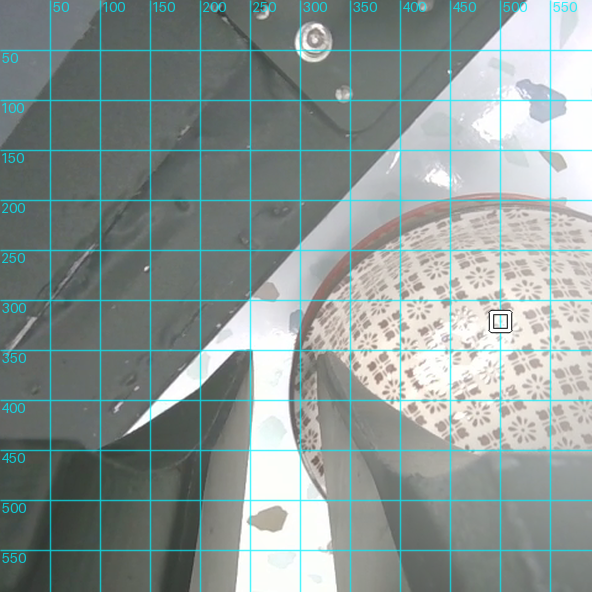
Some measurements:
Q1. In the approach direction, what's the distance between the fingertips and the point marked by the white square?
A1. 26 mm

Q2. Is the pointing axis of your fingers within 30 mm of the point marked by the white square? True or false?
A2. False

